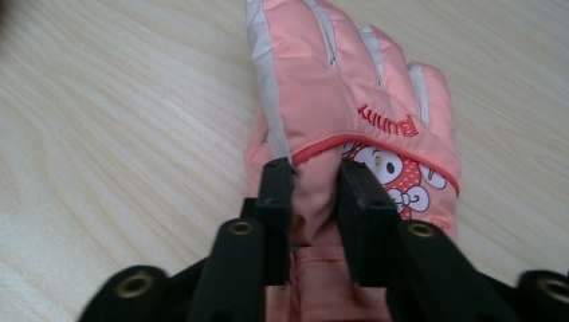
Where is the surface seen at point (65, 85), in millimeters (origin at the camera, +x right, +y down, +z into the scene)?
(-115, -40, 152)

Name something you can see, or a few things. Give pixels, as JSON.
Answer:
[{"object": "pink glove", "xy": [342, 86]}]

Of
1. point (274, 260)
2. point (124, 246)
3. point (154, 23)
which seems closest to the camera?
point (274, 260)

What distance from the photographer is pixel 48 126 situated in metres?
0.142

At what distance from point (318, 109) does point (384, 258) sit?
4.7 centimetres

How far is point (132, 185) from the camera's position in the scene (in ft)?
0.447

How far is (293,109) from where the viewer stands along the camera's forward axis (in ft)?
0.297

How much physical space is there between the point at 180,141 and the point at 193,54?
5.6cm

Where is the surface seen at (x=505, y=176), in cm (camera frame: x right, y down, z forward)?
(12.2, 0.9, 16.0)

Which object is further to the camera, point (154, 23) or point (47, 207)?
point (154, 23)

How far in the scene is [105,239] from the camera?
126 mm

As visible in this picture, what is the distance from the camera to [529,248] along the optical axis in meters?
0.145

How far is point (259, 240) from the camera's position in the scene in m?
0.061

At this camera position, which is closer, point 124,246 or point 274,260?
point 274,260

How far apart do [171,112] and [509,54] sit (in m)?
0.223

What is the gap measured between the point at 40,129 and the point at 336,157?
14.4 cm

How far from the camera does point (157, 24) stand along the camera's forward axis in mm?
174

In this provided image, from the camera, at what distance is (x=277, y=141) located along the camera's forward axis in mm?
93
